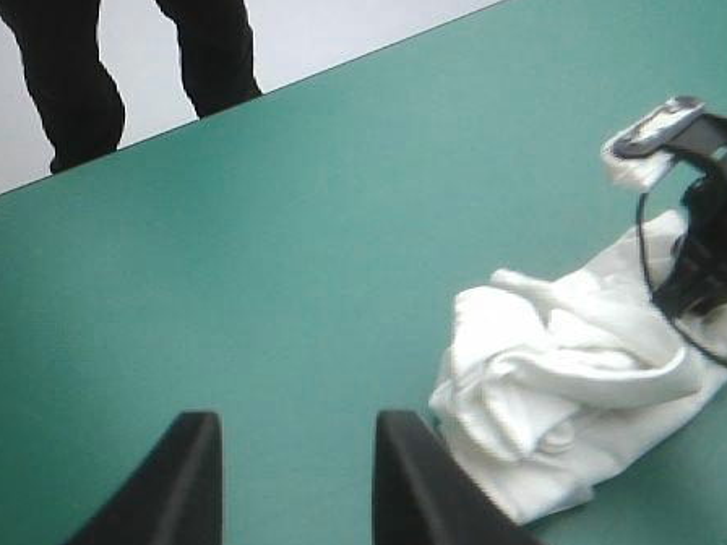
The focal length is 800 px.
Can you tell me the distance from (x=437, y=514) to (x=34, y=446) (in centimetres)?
52.5

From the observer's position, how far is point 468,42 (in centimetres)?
79.0

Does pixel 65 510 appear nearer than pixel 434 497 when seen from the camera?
No

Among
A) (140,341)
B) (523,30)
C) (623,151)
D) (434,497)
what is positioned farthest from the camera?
(523,30)

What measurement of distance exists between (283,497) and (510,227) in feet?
0.926

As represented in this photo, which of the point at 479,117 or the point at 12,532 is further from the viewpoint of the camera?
the point at 479,117

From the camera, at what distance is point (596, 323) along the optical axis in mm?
501

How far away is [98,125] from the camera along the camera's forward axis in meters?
1.424

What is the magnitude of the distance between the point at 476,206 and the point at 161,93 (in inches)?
54.50

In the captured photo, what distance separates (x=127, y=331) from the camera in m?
0.601

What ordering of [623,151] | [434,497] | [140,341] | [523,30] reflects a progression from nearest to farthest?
[434,497] < [623,151] < [140,341] < [523,30]

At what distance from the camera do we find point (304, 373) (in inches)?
22.83

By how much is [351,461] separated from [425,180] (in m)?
0.259

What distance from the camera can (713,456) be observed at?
547 mm

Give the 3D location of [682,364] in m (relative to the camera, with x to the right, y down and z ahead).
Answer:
(0.176, 0.051, 0.467)

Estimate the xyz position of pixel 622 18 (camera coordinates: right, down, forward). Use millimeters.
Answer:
(250, -248, 808)

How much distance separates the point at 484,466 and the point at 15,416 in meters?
0.327

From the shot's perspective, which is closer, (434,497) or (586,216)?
(434,497)

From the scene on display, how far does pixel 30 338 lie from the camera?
1.960 feet

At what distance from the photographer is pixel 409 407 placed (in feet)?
1.852

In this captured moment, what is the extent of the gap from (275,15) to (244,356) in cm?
157.9

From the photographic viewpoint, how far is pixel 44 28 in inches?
45.33

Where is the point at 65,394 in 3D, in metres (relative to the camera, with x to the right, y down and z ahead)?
(-0.216, 0.089, 0.570)
